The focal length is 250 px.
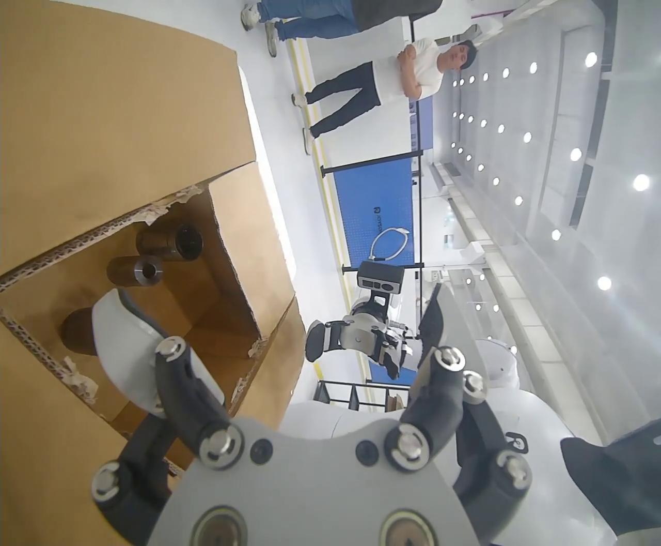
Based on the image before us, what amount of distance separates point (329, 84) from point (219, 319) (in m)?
2.65

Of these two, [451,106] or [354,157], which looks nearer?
[354,157]

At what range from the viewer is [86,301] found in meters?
0.26

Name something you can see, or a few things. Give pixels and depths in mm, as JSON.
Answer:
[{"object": "cylinders", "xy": [136, 270], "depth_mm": 277}]

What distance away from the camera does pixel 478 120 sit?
4.95 metres

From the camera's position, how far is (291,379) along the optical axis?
0.42 m

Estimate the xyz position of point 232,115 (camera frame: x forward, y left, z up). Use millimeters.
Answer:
(267, 92, 179)

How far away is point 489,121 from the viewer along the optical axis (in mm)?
4722

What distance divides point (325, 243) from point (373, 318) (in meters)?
2.79

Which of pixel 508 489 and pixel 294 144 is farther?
pixel 294 144

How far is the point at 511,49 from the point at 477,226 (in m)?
3.12

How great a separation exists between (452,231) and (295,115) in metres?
4.25

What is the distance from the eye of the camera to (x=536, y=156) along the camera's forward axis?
3780mm

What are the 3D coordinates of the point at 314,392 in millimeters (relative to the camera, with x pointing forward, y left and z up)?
(2570, 14, -1203)

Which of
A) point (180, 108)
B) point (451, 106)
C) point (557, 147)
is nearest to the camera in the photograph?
point (180, 108)

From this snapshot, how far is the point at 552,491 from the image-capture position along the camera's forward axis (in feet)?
0.99

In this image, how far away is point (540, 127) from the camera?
3600 mm

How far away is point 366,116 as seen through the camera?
8.180ft
